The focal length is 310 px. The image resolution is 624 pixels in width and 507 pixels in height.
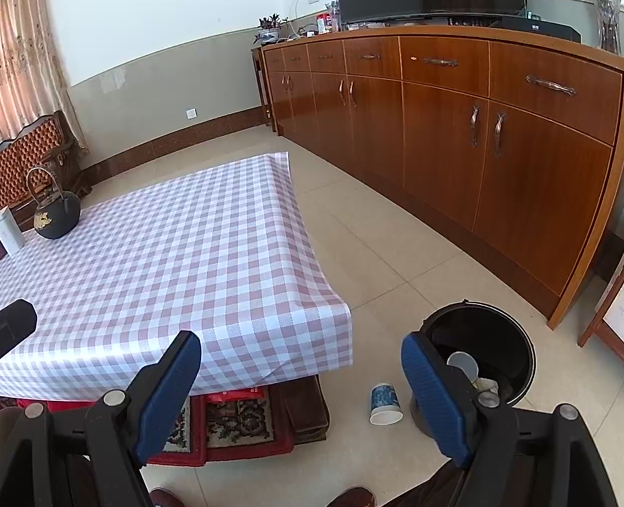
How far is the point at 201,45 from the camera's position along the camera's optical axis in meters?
2.133

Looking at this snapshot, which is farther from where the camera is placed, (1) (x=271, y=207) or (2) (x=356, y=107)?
(2) (x=356, y=107)

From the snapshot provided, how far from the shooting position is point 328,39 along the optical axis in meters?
1.227

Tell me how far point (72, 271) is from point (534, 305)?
1.206m

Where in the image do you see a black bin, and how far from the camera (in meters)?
[505, 322], 0.519 meters

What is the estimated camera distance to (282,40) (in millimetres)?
2070

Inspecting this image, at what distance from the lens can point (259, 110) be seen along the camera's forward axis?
8.887 ft

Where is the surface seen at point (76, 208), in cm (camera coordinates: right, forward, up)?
(-58.9, 60.5, 11.3)

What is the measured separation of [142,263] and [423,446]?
26.47 inches

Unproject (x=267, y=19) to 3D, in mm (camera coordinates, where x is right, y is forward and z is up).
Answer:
(-352, 2014, 1945)

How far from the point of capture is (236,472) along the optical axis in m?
0.553

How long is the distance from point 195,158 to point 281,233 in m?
2.185

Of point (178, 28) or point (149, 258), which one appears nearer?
point (149, 258)

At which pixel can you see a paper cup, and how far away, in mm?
(386, 404), 604 mm

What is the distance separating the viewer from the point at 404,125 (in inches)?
41.60

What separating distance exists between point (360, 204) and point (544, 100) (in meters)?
0.933

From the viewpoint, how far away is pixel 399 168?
1198 mm

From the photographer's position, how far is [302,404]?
19.71 inches

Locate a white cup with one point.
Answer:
(462, 363)

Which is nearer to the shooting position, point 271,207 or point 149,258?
point 149,258
